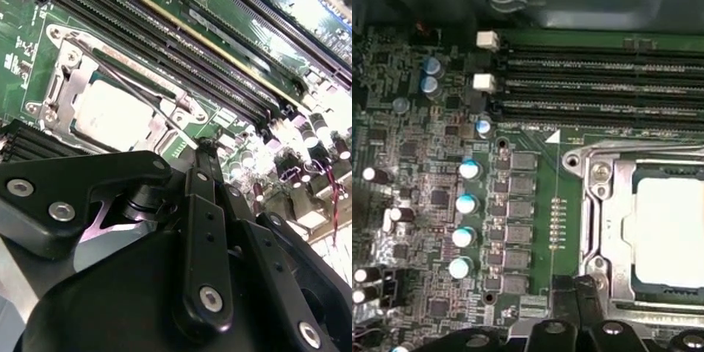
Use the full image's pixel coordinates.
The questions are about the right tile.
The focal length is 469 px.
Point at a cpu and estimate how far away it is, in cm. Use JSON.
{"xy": [683, 239], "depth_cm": 19.1}
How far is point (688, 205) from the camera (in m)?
0.19
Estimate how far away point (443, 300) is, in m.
0.20
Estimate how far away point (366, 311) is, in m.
0.20
